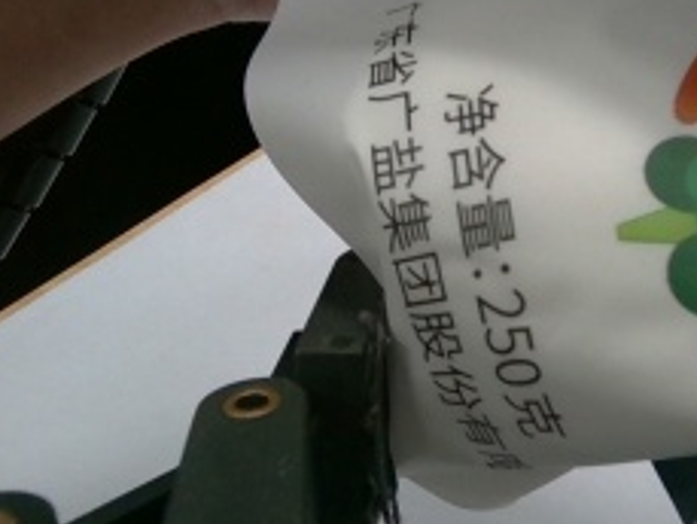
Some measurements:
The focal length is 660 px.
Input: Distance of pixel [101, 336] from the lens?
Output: The camera is 0.345 m from pixel [101, 336].
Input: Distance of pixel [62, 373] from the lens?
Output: The camera is 0.329 m from pixel [62, 373].
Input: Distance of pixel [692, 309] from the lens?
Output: The camera is 0.061 m from pixel [692, 309].
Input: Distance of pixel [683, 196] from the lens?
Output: The camera is 0.062 m from pixel [683, 196].
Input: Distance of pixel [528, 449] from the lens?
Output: The camera is 0.073 m from pixel [528, 449].
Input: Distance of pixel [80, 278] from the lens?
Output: The camera is 0.401 m from pixel [80, 278].
